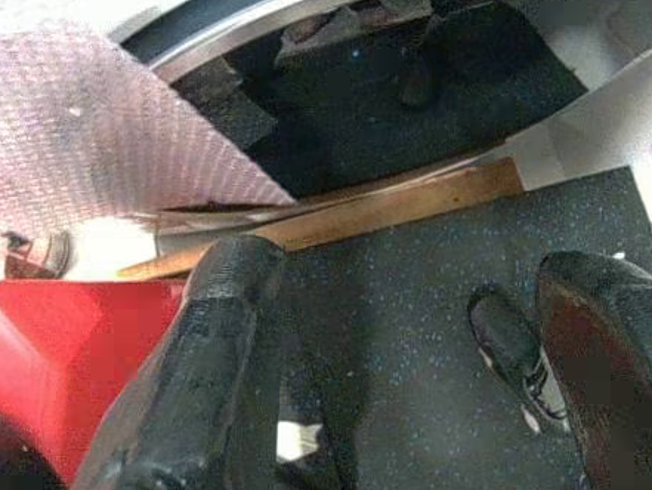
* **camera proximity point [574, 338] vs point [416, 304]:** point [574, 338]
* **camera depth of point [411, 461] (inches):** 27.9
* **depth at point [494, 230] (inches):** 29.4
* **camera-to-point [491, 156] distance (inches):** 30.1
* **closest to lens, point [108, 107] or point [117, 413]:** point [117, 413]
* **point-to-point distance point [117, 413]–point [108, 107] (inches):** 9.7
